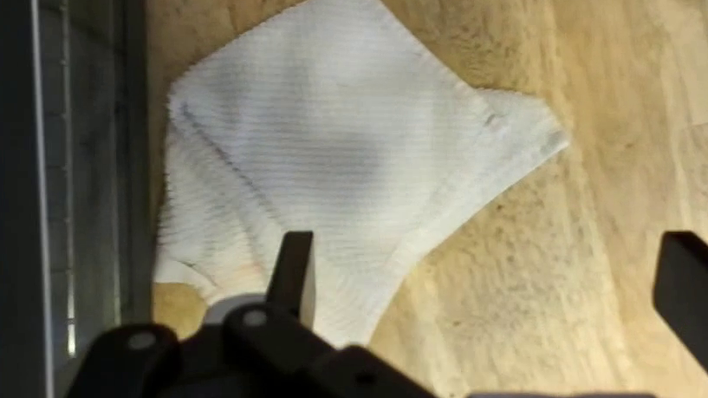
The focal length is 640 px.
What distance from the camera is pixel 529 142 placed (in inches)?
15.15

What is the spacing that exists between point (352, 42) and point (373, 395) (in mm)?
304

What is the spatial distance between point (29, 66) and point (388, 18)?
0.736 ft

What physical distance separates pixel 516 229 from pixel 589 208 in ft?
0.160

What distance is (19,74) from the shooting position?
185mm

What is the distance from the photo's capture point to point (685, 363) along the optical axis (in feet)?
1.354

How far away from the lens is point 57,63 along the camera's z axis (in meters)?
0.292

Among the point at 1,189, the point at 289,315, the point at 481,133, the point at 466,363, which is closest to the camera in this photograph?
the point at 289,315

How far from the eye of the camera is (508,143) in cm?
38.5

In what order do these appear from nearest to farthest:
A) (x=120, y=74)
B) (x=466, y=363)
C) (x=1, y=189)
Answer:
1. (x=1, y=189)
2. (x=120, y=74)
3. (x=466, y=363)

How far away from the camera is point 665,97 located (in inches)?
15.54

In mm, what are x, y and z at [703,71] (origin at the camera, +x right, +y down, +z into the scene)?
(220, -81, 394)

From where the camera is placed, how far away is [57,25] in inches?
11.44

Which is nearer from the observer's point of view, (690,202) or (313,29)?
(313,29)

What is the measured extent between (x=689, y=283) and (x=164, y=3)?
1.106 ft

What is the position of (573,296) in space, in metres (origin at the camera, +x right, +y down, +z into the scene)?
(0.140, 0.063, 0.406)

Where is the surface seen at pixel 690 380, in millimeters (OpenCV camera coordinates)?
(219, 118, 414)

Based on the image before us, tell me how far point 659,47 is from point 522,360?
21.6 cm

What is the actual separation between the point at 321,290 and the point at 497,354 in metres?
0.122

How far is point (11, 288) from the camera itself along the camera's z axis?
0.190 meters

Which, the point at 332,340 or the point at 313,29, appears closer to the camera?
the point at 313,29

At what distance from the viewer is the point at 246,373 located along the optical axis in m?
0.111
